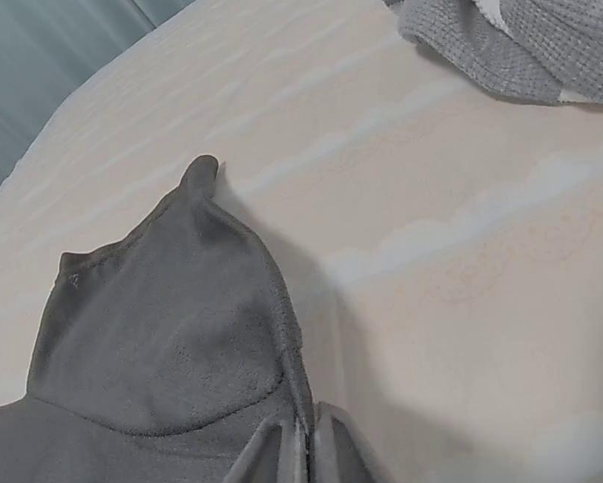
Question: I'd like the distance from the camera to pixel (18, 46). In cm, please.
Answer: I'd say 124.9 centimetres.

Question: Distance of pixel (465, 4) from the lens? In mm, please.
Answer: That's 155 millimetres.

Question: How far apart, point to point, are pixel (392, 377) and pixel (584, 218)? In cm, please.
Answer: Somewhere around 7.6 centimetres.

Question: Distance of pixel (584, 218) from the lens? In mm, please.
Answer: Pixel (584, 218) sits about 102 millimetres away.

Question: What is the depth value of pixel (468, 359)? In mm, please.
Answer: I'd estimate 100 millimetres.

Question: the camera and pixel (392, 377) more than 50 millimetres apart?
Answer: Yes

